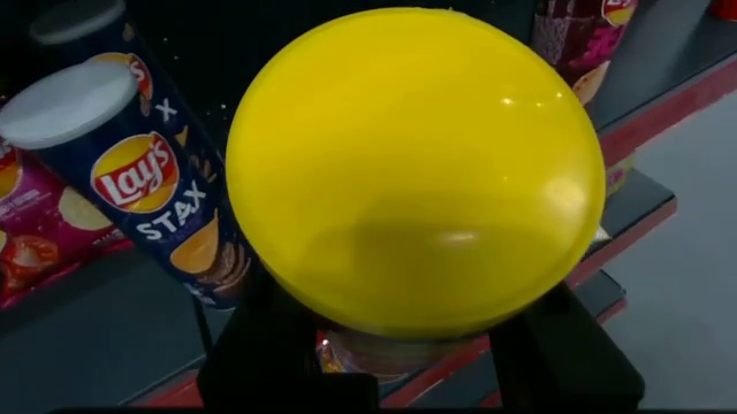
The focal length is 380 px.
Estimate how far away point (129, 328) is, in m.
0.346
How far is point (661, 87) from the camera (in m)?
0.422
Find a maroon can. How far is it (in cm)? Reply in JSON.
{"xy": [579, 27], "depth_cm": 29.1}
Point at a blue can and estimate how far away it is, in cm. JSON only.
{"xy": [75, 120], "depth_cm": 18.6}
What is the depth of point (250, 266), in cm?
32.4
